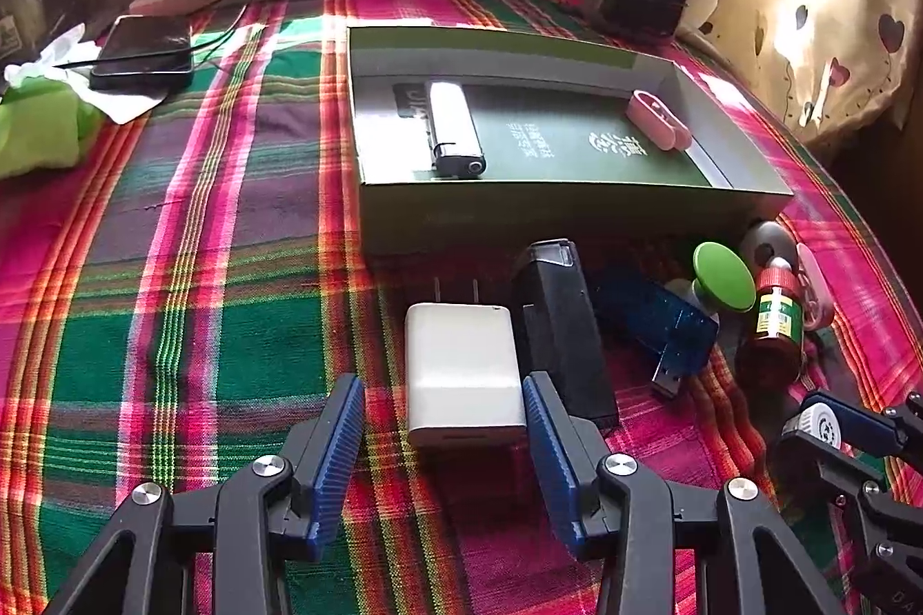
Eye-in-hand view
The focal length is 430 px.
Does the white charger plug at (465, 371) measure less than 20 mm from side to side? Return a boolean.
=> False
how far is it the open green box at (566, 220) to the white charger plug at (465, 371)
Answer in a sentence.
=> They're about 79 mm apart.
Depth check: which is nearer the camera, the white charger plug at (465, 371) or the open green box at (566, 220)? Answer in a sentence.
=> The white charger plug is nearer.
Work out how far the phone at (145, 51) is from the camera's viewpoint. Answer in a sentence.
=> Its depth is about 219 mm.
